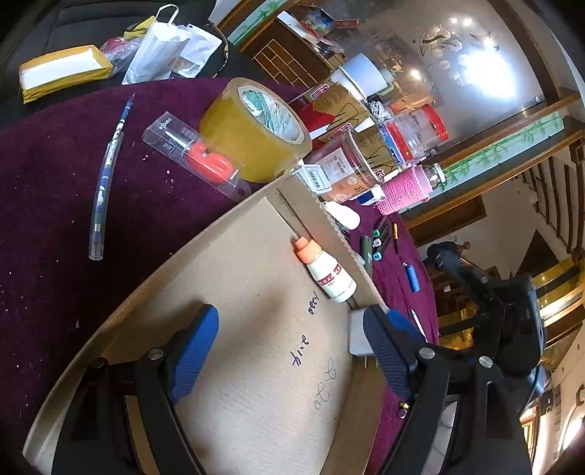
Which way the yellow tape roll moves to reach the small bottle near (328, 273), left or right in the image: right.
Camera depth of the small bottle relative to the cardboard tray near (255, 413): farther.
The yellow tape roll near (230, 130) is offset from the cardboard tray near (255, 413), in the camera's directions, by 3 cm left, 20 cm up and 5 cm forward.
Toward the small bottle, the cardboard tray near (255, 413) must move in the image in this vertical direction: up.
